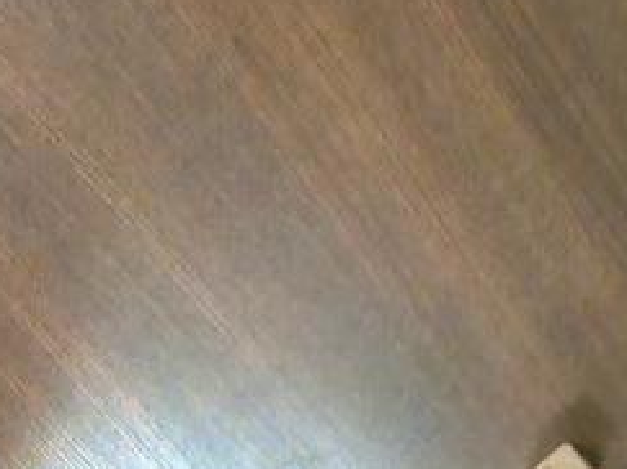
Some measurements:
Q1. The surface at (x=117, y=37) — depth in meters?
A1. The depth is 0.338 metres.

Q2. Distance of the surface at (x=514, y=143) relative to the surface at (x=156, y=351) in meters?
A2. I'd say 0.188 metres.

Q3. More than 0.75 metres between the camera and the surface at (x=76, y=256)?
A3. No.

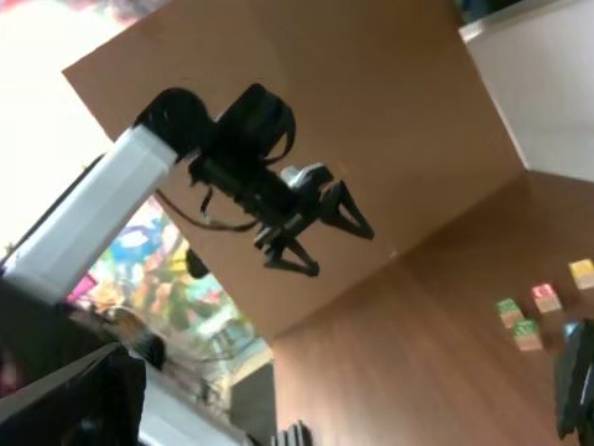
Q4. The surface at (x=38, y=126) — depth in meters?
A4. The depth is 2.052 metres.

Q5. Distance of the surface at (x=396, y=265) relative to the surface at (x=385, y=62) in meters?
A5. I'd say 0.478 metres.

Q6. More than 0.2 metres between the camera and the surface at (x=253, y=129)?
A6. Yes.

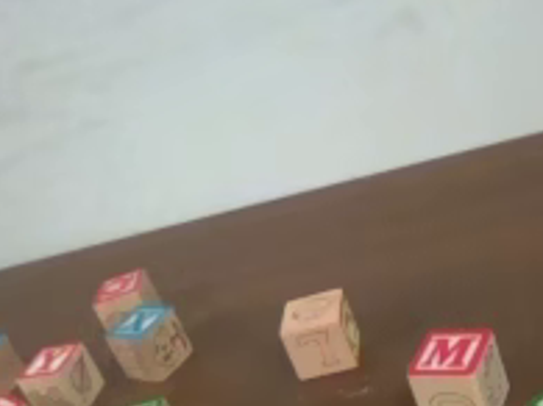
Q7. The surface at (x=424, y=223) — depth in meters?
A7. The depth is 0.549 metres.

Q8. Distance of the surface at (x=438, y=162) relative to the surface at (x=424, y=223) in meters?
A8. I'd say 0.087 metres.

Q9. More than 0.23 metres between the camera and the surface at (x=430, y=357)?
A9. Yes.

